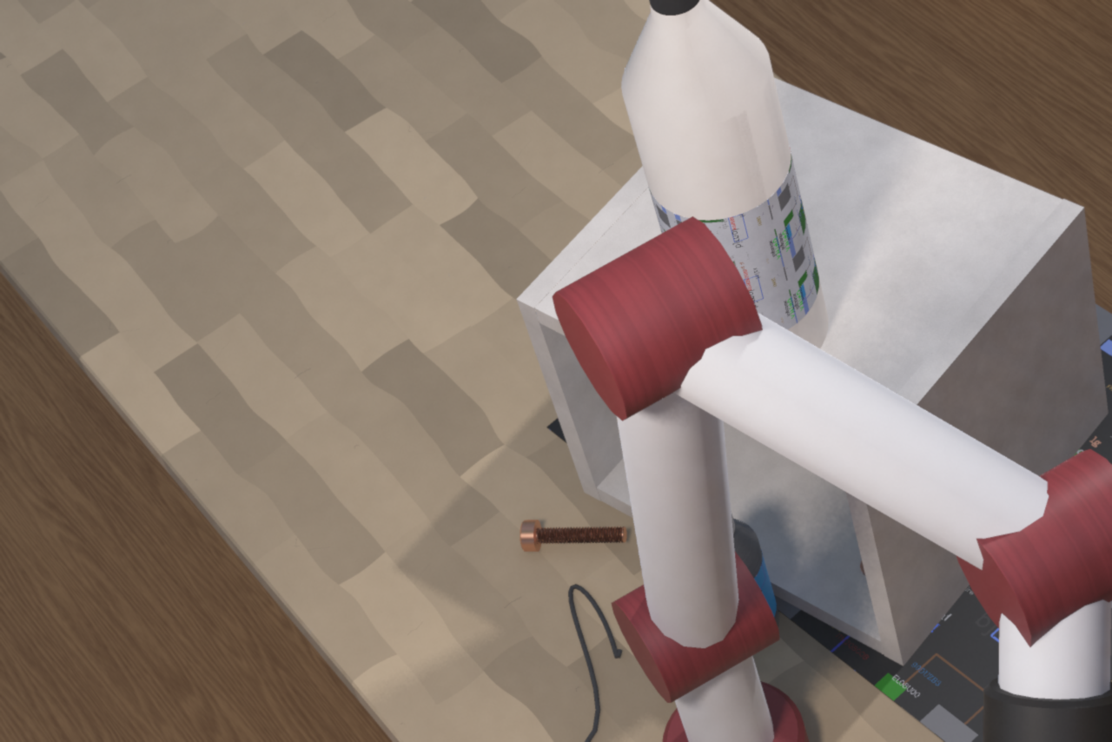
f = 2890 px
- Depth estimate for point (680, 402), please. [m] Number only.
= 1.4
- Going by depth from the camera, is point (1010, 58) the nearer one relative to point (559, 536)? Answer yes or no.
= No
- Estimate the camera's range to the bolt located at (554, 535). [m] Number only.
= 2.0
